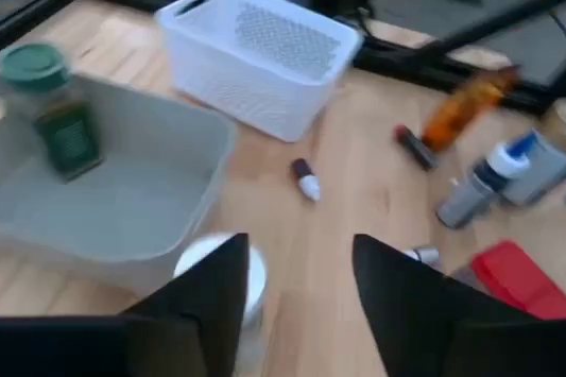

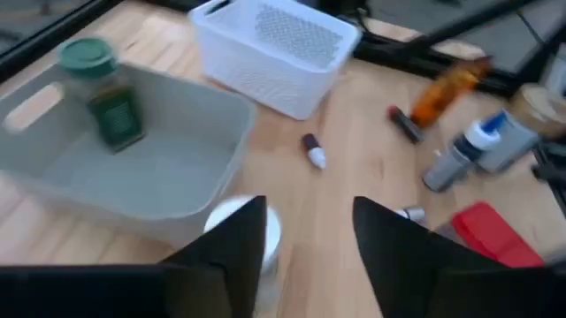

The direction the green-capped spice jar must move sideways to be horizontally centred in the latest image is right.
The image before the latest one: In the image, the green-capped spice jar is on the left.
